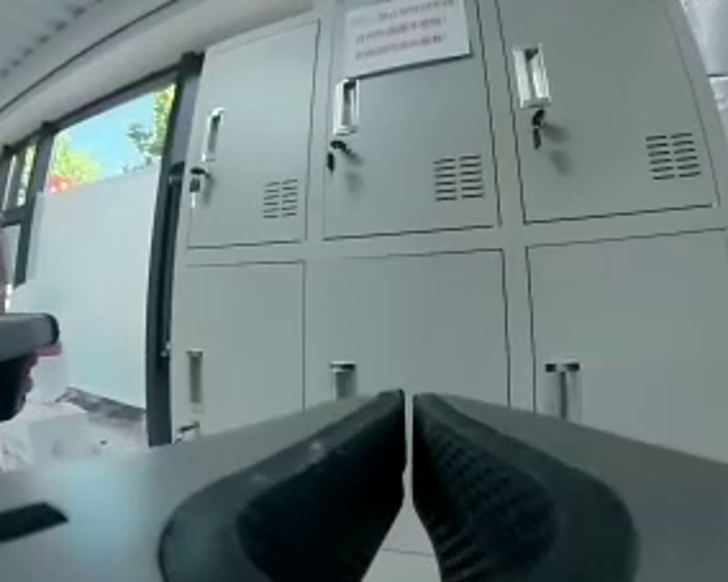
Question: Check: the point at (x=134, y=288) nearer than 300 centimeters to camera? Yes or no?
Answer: yes

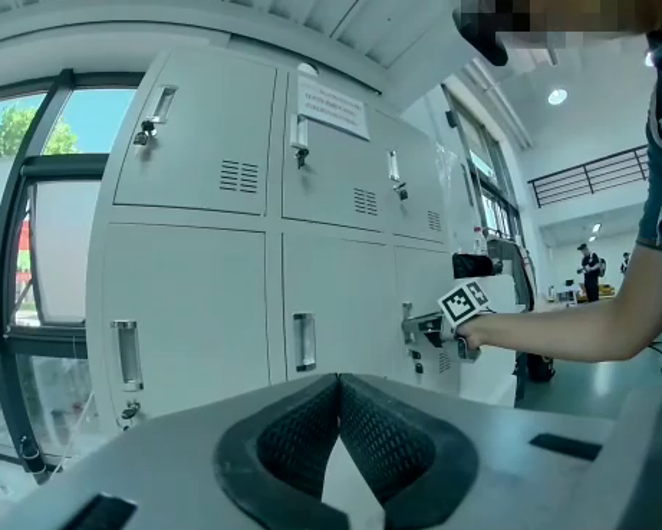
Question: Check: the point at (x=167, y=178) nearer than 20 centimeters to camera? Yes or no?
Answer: no

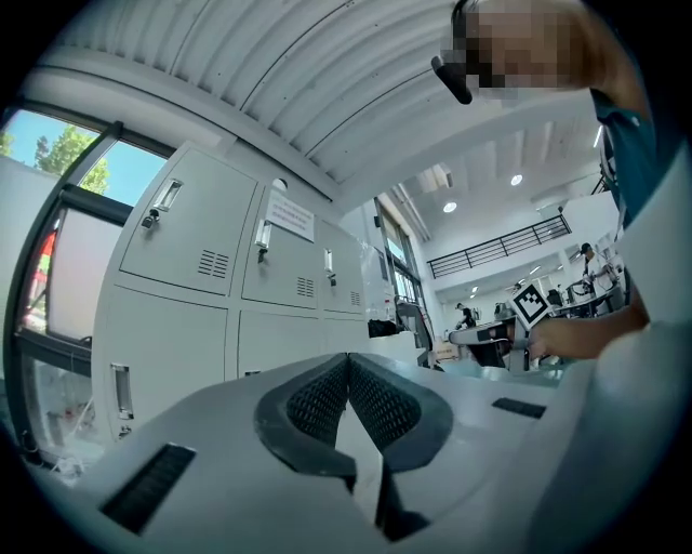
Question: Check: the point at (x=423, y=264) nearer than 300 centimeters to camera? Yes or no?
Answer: no

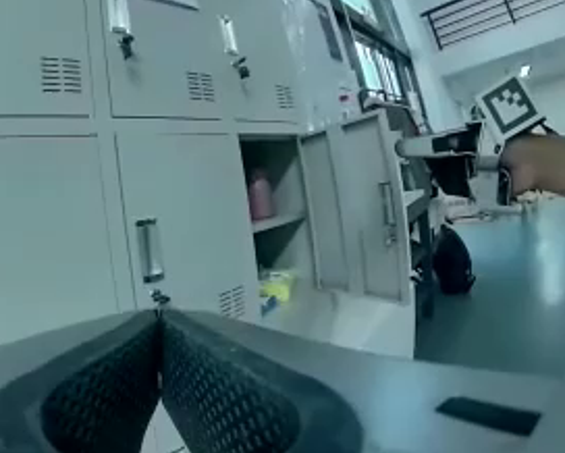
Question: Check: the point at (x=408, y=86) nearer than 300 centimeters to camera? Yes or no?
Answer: no

